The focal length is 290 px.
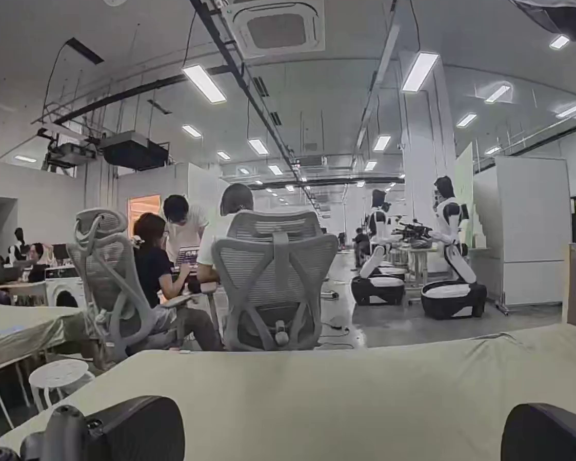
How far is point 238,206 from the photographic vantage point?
1.575 meters

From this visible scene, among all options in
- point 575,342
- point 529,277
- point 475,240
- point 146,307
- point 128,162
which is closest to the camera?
point 575,342

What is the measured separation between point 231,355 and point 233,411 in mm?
421

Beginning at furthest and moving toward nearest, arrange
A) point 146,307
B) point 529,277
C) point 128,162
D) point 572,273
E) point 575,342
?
point 128,162, point 529,277, point 146,307, point 572,273, point 575,342

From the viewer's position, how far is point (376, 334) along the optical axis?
98.04 inches

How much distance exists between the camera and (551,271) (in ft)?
7.684

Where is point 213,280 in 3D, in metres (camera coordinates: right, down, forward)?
(-0.393, 0.252, 1.491)

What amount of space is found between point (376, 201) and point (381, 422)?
11.599 feet

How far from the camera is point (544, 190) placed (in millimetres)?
2393

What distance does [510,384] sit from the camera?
567 millimetres

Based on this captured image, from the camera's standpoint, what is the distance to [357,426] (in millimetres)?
551

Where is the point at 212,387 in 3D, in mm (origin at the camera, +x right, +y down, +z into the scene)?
(-253, 477, 813)

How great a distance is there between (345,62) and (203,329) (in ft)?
19.797

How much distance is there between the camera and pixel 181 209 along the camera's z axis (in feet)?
7.365

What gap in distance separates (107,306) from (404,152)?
5.905m

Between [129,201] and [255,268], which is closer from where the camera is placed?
[255,268]

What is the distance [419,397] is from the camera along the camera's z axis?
2.052 feet

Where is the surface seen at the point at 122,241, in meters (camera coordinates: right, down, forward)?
(-0.806, 0.033, 1.297)

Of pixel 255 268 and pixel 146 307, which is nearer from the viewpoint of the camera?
pixel 255 268

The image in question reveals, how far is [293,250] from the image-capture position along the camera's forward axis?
1101 mm

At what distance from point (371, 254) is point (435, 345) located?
2.986 m

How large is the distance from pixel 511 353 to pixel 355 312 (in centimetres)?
267.1

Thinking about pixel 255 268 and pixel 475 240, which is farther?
pixel 475 240
